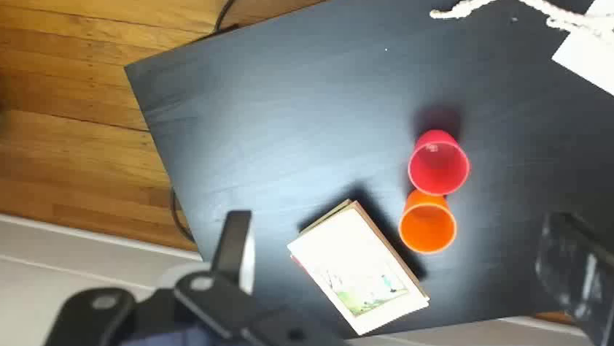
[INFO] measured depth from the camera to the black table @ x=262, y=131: 82 cm
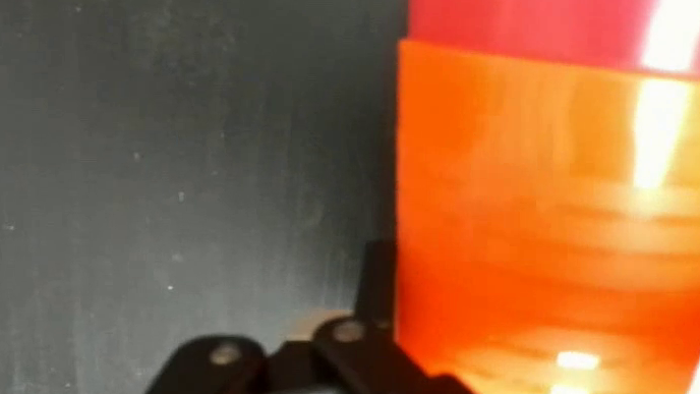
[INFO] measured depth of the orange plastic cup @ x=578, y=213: 12 cm
